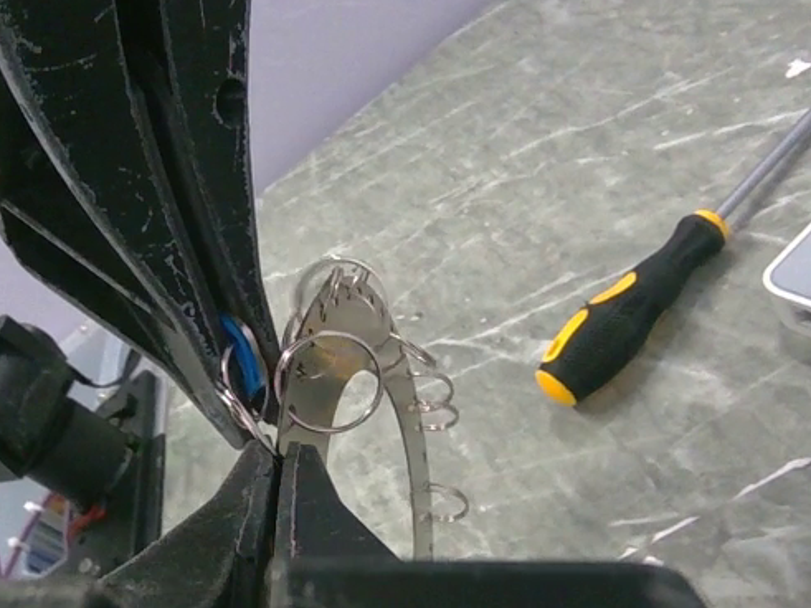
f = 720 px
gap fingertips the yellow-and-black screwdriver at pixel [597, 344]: 0.189 m
